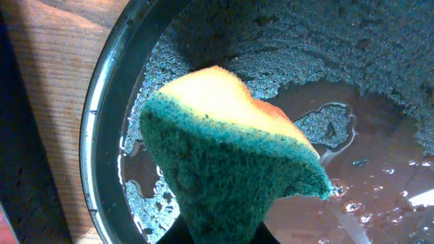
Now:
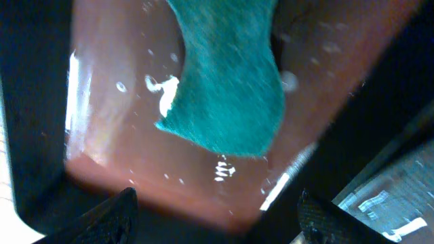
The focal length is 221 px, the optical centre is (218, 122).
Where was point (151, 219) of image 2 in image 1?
out of view
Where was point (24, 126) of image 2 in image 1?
out of view
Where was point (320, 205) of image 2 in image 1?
on the gripper
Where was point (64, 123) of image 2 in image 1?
out of view
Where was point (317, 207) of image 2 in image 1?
on the gripper
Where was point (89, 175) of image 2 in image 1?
out of view
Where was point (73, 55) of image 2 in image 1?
out of view
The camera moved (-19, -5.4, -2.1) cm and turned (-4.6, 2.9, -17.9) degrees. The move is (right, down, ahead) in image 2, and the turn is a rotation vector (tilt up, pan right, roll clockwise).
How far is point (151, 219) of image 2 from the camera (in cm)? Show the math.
Match in image 1: out of view, so can't triangulate
Estimated depth: about 19.9 cm
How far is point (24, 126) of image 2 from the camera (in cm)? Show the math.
Match in image 1: out of view, so can't triangulate
Estimated depth: about 12.4 cm
